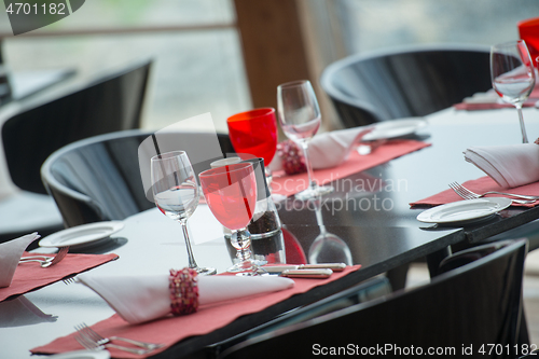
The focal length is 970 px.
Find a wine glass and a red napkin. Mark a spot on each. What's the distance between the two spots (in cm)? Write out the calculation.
Wine glass: pixel (177, 194), depth ≈ 139.7 cm
Red napkin: pixel (187, 323), depth ≈ 122.0 cm
Gap in the image plane ≈ 16.3 cm
Depth gap = 139.7 - 122.0 = 17.7 cm
Total distance = sqrt(gap in the image plane^2 + depth gap^2) = sqrt(16.3^2 + 17.7^2) = 24.1 cm
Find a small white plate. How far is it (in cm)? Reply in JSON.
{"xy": [464, 210], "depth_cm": 143.8}
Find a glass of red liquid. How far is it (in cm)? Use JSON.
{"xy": [233, 206], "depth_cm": 139.6}
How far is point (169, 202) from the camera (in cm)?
140.0
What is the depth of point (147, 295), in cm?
125.0
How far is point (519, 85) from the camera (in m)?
1.678
